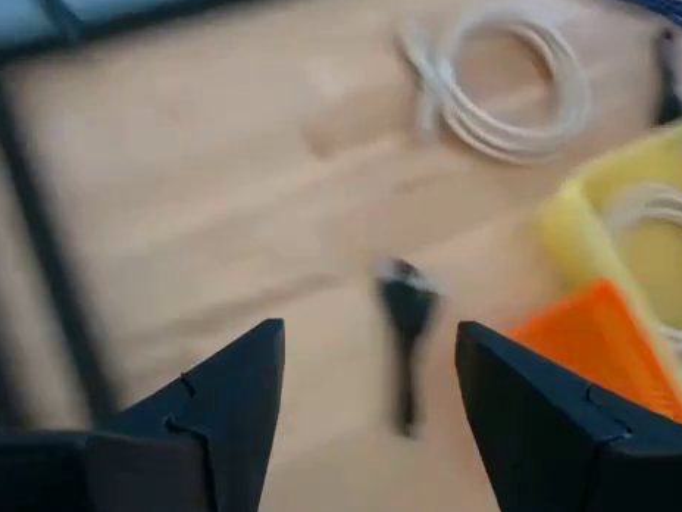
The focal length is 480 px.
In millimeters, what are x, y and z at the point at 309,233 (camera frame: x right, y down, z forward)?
(-24, -17, 349)

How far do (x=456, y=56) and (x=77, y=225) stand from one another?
0.327 metres

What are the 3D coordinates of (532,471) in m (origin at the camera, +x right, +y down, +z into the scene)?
(0.030, 0.034, 0.075)

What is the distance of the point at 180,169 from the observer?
339 mm

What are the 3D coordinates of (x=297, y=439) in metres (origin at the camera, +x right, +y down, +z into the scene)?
(-0.030, 0.123, 0.317)

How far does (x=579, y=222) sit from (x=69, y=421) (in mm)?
363

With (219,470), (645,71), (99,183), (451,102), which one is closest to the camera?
(219,470)

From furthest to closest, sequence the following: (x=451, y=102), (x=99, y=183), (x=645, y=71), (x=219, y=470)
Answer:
(x=645, y=71)
(x=451, y=102)
(x=99, y=183)
(x=219, y=470)

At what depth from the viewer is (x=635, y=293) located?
1.077 ft

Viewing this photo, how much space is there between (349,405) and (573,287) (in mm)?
198

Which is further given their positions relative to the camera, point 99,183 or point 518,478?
point 99,183

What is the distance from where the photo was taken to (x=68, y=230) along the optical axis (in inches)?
12.42

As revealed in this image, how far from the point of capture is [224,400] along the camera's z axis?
0.067 metres

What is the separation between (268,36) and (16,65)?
18.3cm

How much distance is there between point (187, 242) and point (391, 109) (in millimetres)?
190

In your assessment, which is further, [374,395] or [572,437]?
[374,395]

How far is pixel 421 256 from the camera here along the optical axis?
1.186 ft

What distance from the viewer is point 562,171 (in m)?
0.401

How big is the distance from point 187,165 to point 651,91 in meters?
0.414

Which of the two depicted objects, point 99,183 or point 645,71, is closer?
point 99,183

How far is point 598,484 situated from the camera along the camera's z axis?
2.36 inches

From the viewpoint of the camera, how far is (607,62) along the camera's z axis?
436mm

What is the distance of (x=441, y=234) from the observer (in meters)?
0.369
